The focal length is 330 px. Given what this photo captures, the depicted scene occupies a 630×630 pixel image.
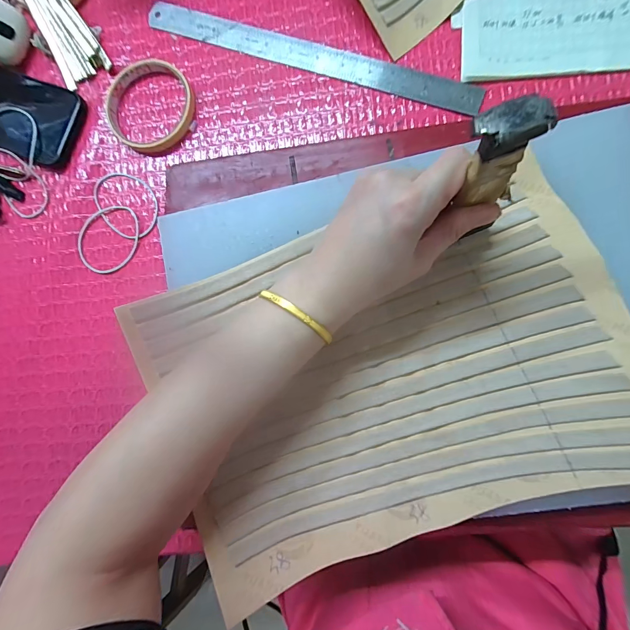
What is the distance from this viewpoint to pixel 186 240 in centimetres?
26.1

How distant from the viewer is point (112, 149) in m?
0.32

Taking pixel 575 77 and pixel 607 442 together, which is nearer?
pixel 607 442

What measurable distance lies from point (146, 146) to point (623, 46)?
411mm

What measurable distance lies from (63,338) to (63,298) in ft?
0.13

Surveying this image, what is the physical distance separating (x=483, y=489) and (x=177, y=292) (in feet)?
0.83

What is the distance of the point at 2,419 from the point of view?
1.070ft

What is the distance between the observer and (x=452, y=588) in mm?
305

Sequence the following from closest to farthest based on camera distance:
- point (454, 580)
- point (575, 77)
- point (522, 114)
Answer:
point (522, 114), point (575, 77), point (454, 580)

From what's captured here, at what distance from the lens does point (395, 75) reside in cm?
28.6

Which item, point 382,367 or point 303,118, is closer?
point 382,367

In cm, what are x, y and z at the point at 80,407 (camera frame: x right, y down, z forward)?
(-22.4, 8.8, 31.4)

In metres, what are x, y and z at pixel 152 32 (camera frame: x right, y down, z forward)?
(-0.157, -0.273, 0.320)

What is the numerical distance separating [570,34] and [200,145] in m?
0.33

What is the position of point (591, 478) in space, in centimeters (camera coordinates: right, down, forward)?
(17.1, 10.1, 20.3)

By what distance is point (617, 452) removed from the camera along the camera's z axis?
0.20 metres

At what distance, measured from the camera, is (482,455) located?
223mm

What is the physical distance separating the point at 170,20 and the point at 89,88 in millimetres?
103

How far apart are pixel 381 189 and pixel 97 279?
0.938ft

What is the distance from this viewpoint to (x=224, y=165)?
0.28 m

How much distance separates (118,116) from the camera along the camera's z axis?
0.32m

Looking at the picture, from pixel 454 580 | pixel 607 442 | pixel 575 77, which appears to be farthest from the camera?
pixel 454 580

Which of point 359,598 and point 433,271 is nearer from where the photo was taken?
point 433,271
